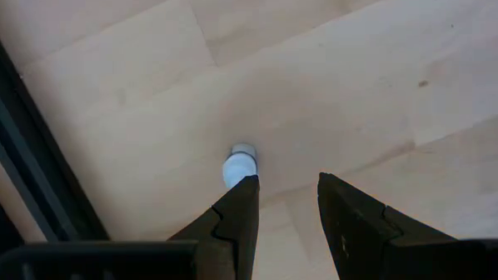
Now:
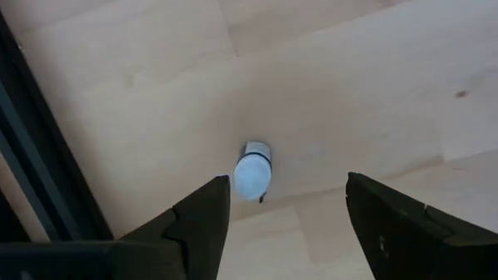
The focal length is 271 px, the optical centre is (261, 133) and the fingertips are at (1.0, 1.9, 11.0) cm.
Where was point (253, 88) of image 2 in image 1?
[234, 95]
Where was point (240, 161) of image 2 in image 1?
[226, 160]
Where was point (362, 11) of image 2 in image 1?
[326, 18]
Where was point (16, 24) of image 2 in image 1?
[17, 57]
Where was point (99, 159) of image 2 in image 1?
[96, 172]
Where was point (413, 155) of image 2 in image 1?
[386, 143]
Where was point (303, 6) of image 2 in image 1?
[274, 18]
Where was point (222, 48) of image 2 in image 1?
[203, 62]
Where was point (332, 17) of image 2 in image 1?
[300, 26]
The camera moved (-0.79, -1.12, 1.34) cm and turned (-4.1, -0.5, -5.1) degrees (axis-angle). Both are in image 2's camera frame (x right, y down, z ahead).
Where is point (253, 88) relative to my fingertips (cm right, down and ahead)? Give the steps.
Match in image 1: (234, 95)
Lens distortion: small
Corrected for the turn = (234, 95) rotated by (4.1, 0.5, 5.1) degrees = (240, 73)
Disparity in y = 73 − 88 = -15 px
Pixels from centre = 73 − 133 = -60 px
Depth = (focal length × move down − pixels from centre × move ahead) / disparity = (271 × (-1.12) − (-60) × 1.34) / (-15) = (-303.52 − (-80.4)) / (-15) = -223.12 / (-15) = 14.9 cm
Right of the camera = (x − centre x) × depth / focal length = (253 − 261) × 14.9 / 271 = -0.4 cm
Down from the camera = (y − centre y) × depth / focal length = (88 − 133) × 14.9 / 271 = -2.5 cm
From the fingertips = (right, down, depth) − fingertips = (-0.4, -2.5, 14.9) − (1.0, 1.9, 11.0) = (-1.4, -4.4, 3.9) cm
Would the fingertips close on that exact spot? no
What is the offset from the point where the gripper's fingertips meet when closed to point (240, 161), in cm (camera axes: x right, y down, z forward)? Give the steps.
Match in image 1: (226, 160)
Lens distortion: small
Corrected for the turn = (226, 160) rotated by (4.1, 0.5, 5.1) degrees = (227, 137)
Disparity in y = 137 − 161 = -24 px
Pixels from centre = 137 − 133 = 4 px
Depth = (focal length × move down − pixels from centre × move ahead) / disparity = (271 × (-1.12) − 4 × 1.34) / (-24) = (-303.52 − 5.36) / (-24) = -308.88 / (-24) = 12.9 cm
Right of the camera = (x − centre x) × depth / focal length = (240 − 261) × 12.9 / 271 = -1.0 cm
Down from the camera = (y − centre y) × depth / focal length = (161 − 133) × 12.9 / 271 = 1.3 cm
From the fingertips = (right, down, depth) − fingertips = (-1.0, 1.3, 12.9) − (1.0, 1.9, 11.0) = (-2.0, -0.6, 1.9) cm
Would the fingertips close on that exact spot? no
